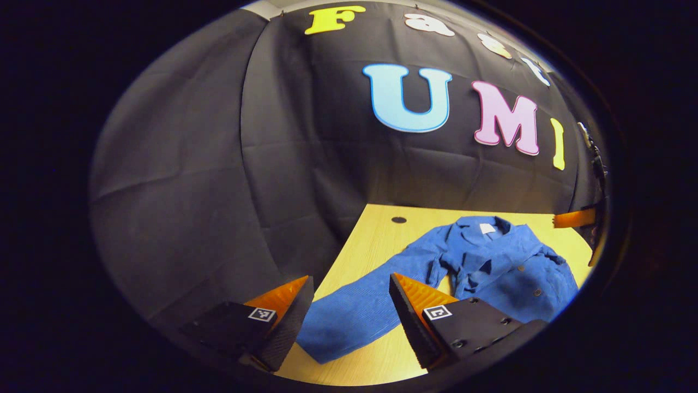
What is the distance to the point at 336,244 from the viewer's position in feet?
2.863

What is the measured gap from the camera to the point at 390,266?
1.134ft

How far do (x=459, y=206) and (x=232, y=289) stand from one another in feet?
3.304

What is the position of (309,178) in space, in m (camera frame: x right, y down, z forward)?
(-0.169, -0.108, 0.715)

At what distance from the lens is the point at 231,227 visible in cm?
49.9

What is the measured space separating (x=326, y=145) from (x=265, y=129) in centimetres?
25.0

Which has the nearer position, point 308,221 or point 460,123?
point 460,123

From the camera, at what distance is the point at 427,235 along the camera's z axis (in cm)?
45.2

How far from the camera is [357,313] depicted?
0.233 m

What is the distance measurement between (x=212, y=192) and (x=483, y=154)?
965 mm

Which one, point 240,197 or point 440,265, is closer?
point 440,265

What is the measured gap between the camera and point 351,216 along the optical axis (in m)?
0.774

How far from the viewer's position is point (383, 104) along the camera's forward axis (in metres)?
0.520

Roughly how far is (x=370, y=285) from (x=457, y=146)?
59.3cm

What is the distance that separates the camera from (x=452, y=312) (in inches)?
2.23

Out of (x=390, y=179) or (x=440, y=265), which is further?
(x=390, y=179)

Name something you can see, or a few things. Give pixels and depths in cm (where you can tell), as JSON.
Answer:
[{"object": "table", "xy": [376, 234], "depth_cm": 49.0}, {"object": "fabric", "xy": [548, 259]}]

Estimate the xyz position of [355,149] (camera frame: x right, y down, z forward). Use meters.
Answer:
(0.023, -0.218, 0.630)
